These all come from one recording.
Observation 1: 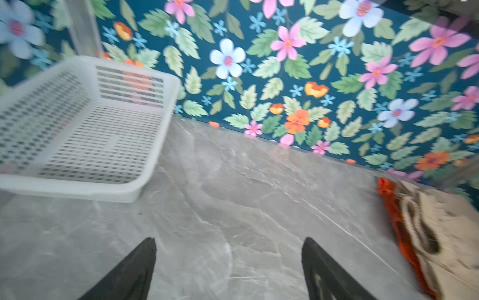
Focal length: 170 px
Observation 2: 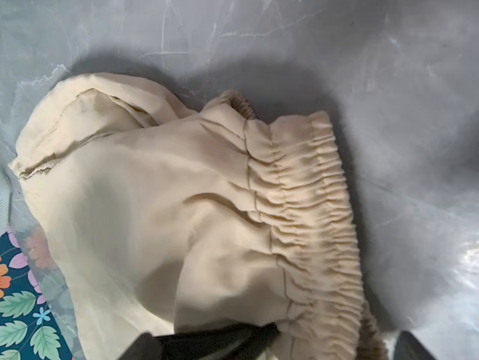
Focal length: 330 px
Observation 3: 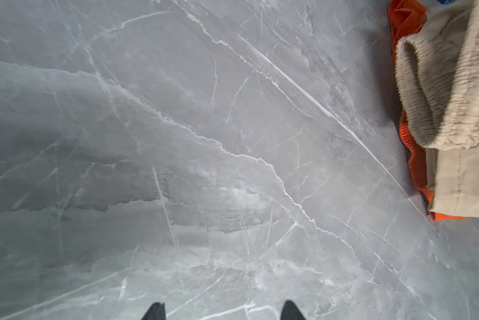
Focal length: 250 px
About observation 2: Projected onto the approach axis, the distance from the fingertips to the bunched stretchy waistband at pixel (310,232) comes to 6.0 cm.
